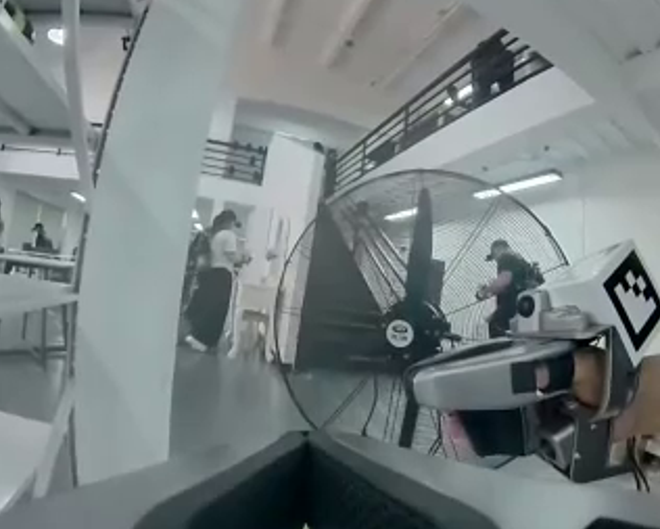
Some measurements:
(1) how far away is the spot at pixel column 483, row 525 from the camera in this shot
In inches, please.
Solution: Roughly 1.9 in from the viewpoint.
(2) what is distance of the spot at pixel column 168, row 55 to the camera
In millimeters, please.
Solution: 660 mm, roughly.
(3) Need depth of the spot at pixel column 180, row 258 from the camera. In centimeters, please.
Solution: The depth is 68.2 cm.
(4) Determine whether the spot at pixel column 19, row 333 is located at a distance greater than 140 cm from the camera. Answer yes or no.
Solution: yes
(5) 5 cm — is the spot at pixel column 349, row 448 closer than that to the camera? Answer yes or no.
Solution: no
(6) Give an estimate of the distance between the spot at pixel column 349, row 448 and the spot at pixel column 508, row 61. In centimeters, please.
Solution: ~402.6 cm
